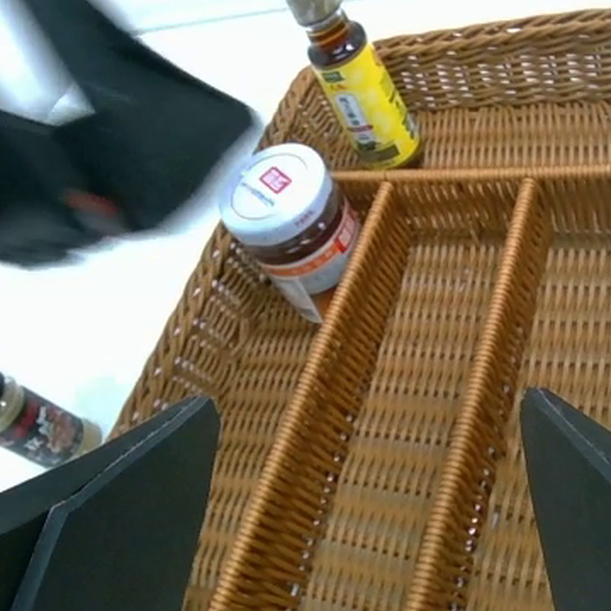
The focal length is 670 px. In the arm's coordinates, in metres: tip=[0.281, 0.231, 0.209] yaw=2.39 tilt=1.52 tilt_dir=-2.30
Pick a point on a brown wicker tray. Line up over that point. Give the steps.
Brown wicker tray: pixel (562, 248)
Going straight down, the gripper lands at: (533, 603)
Error right in the image ≈ 0.044 m
Error up in the image ≈ 0.185 m
Image right, in the arm's axes = (cos(yaw), sin(yaw)) = (cos(2.39), sin(2.39)) = (-0.731, 0.683)
Image up, in the arm's axes = (-sin(yaw), cos(yaw)) = (-0.683, -0.731)
Move = error right × image right + error up × image up = 0.044 × (-0.731, 0.683) + 0.185 × (-0.683, -0.731) = (-0.159, -0.105) m
Goal = tip + move = (0.281, 0.231) + (-0.159, -0.105) = (0.122, 0.126) m
Length of the move = √((-0.159)² + (-0.105)²) = 0.191 m
Lined up already (within 0.02 m)? 0.191 ≥ 0.02, so no
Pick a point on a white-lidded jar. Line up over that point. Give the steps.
White-lidded jar: pixel (287, 209)
Going straight down, the gripper lands at: (533, 603)
Error right in the image ≈ -0.079 m
Error up in the image ≈ 0.172 m
Image right, in the arm's axes = (cos(yaw), sin(yaw)) = (cos(2.39), sin(2.39)) = (-0.731, 0.683)
Image up, in the arm's axes = (-sin(yaw), cos(yaw)) = (-0.683, -0.731)
Move = error right × image right + error up × image up = -0.079 × (-0.731, 0.683) + 0.172 × (-0.683, -0.731) = (-0.060, -0.180) m
Goal = tip + move = (0.281, 0.231) + (-0.060, -0.180) = (0.221, 0.051) m
Length of the move = √((-0.060)² + (-0.180)²) = 0.190 m
Lined up already (within 0.02 m)? 0.190 ≥ 0.02, so no
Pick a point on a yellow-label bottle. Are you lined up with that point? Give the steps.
Yellow-label bottle: pixel (355, 78)
Going straight down, the gripper lands at: (533, 603)
Error right in the image ≈ -0.046 m
Error up in the image ≈ 0.270 m
Image right, in the arm's axes = (cos(yaw), sin(yaw)) = (cos(2.39), sin(2.39)) = (-0.731, 0.683)
Image up, in the arm's axes = (-sin(yaw), cos(yaw)) = (-0.683, -0.731)
Move = error right × image right + error up × image up = -0.046 × (-0.731, 0.683) + 0.270 × (-0.683, -0.731) = (-0.151, -0.229) m
Goal = tip + move = (0.281, 0.231) + (-0.151, -0.229) = (0.130, 0.002) m
Length of the move = √((-0.151)² + (-0.229)²) = 0.274 m
Lined up (within 0.02 m)? 0.274 ≥ 0.02, so no
